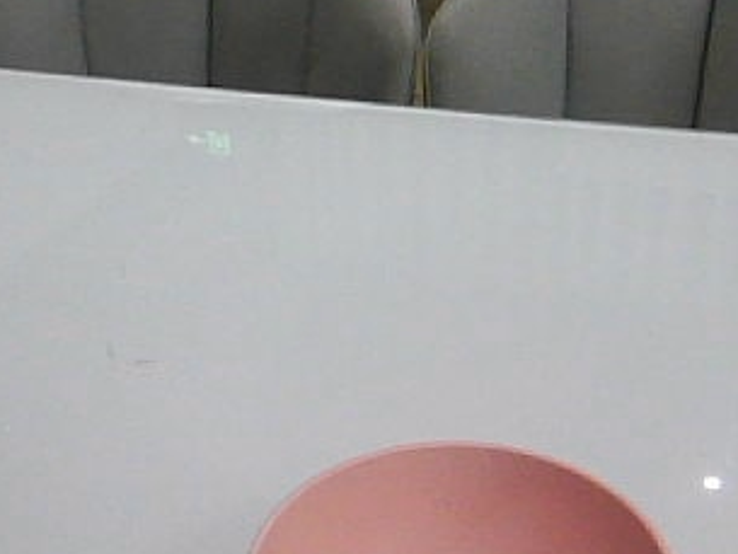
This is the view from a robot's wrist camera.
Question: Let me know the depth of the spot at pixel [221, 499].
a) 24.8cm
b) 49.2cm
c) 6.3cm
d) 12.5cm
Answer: b

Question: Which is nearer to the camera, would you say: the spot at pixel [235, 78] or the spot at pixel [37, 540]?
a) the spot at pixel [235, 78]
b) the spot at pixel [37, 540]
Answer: b

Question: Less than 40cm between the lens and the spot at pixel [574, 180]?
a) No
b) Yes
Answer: a

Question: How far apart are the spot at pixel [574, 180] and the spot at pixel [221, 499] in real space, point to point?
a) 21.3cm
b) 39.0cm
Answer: b

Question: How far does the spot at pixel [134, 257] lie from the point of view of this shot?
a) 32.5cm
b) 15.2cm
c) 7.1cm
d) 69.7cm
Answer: d

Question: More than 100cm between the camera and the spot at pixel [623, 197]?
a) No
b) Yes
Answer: a

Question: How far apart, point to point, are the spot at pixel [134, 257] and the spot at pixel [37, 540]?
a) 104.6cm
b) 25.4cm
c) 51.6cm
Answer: b

